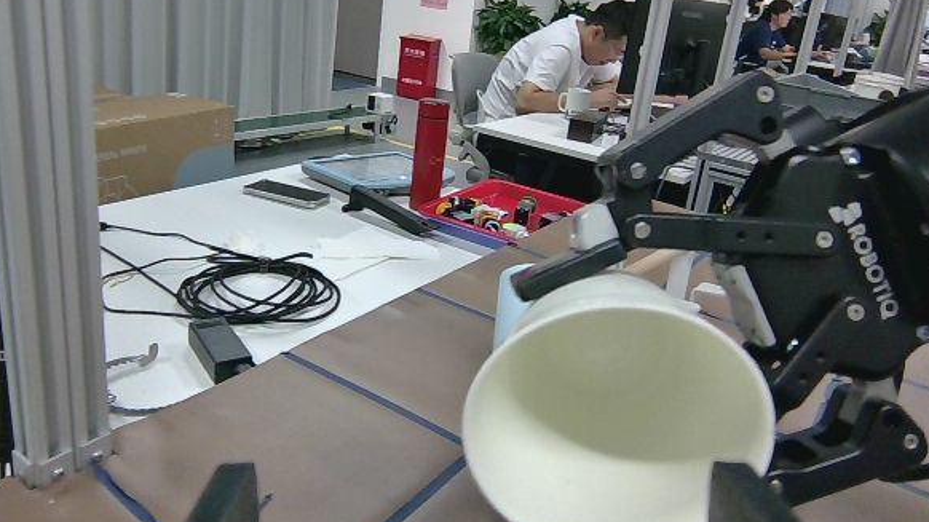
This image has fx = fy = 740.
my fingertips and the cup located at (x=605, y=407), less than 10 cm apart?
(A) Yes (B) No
(B)
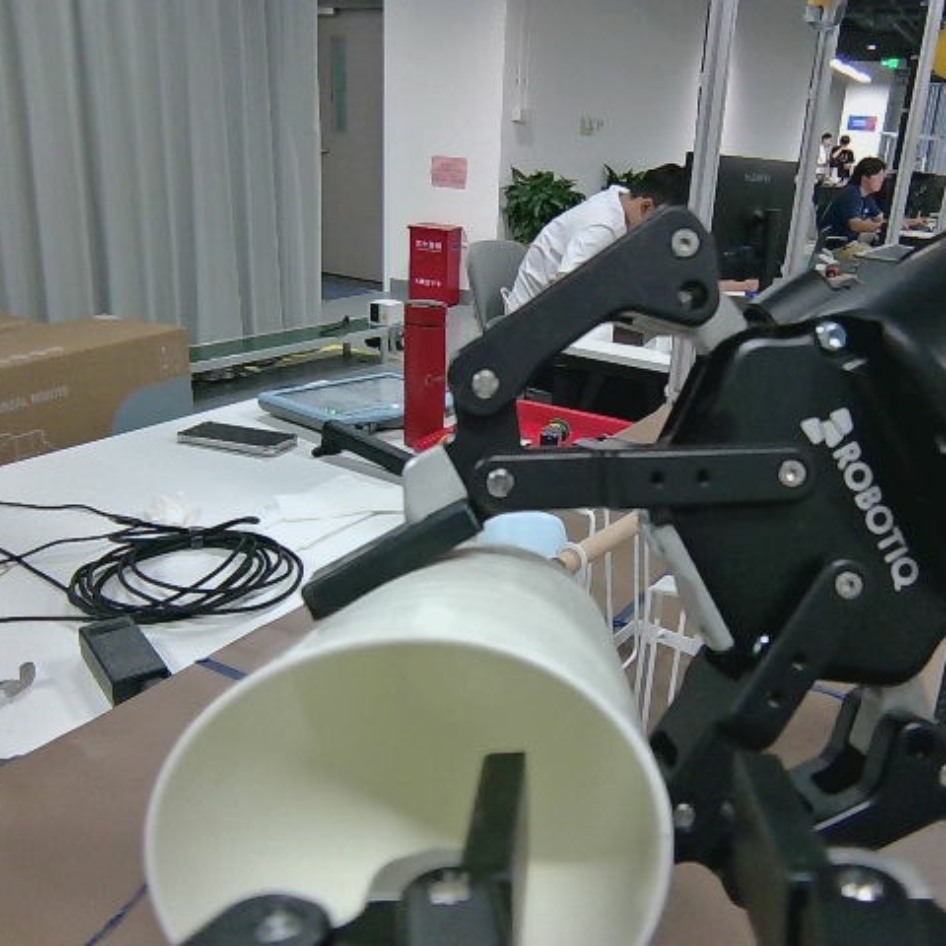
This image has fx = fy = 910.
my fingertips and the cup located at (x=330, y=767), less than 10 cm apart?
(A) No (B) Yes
(B)
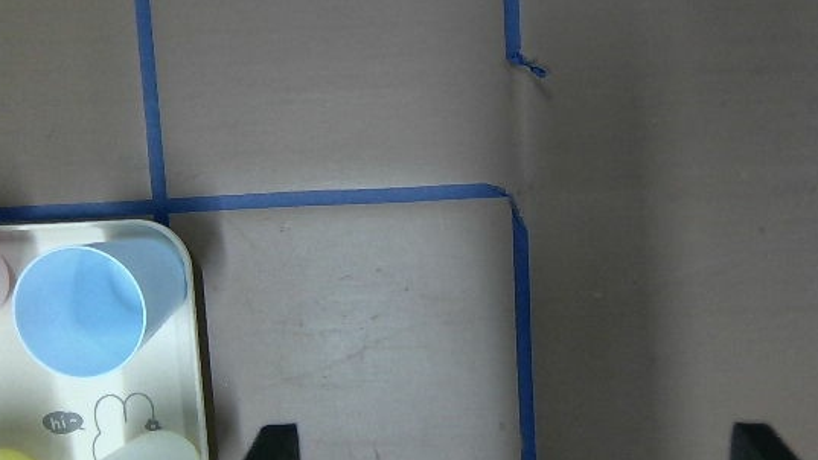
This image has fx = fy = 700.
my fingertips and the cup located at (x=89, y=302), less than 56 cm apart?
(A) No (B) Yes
(B)
